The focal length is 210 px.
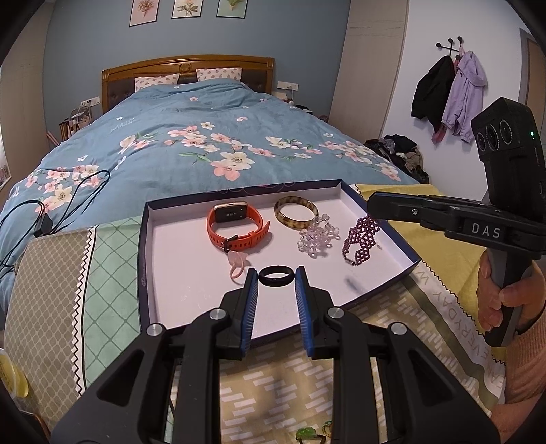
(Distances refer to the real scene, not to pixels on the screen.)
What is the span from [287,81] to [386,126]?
1.204 metres

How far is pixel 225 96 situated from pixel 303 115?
682 millimetres

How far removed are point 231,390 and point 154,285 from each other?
4.87 inches

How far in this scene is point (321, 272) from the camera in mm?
223

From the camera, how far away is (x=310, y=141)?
89.2 centimetres

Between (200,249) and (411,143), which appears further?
(411,143)

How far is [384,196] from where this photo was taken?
0.147 metres

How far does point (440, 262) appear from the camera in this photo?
256 mm

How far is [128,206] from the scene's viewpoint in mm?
342

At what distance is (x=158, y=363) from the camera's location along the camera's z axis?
5.2 centimetres

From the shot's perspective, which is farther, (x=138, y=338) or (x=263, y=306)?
(x=263, y=306)

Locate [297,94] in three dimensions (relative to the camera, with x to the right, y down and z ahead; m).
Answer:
(0.263, -1.483, 2.163)

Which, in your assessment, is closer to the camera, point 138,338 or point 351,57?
point 138,338

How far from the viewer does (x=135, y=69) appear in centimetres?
127.4

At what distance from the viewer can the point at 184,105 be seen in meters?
1.047

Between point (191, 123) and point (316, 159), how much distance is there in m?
0.516

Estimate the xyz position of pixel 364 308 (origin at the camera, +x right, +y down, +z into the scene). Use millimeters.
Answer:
(94, 93, 193)
